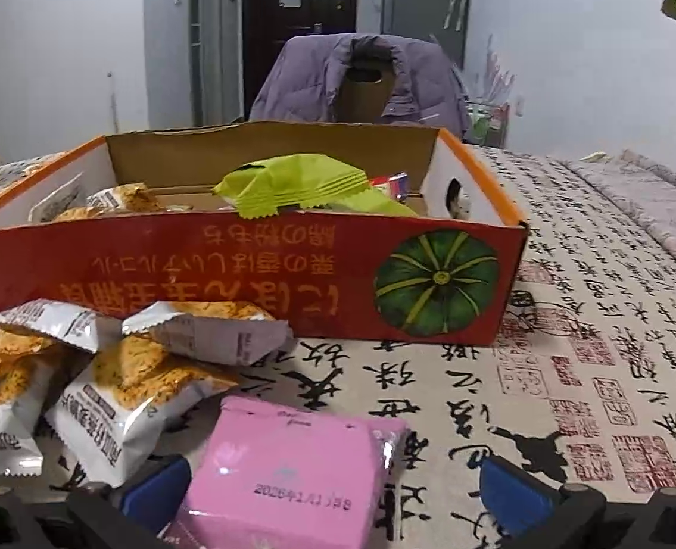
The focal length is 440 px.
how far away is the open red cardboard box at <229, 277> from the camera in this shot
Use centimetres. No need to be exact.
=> 20 centimetres
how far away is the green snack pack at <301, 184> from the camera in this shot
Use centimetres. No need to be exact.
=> 19 centimetres
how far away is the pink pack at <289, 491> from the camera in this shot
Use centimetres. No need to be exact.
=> 11 centimetres
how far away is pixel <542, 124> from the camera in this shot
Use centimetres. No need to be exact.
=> 147 centimetres
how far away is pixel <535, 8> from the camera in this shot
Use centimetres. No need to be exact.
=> 145 centimetres
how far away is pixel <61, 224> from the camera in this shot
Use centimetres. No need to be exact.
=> 19 centimetres
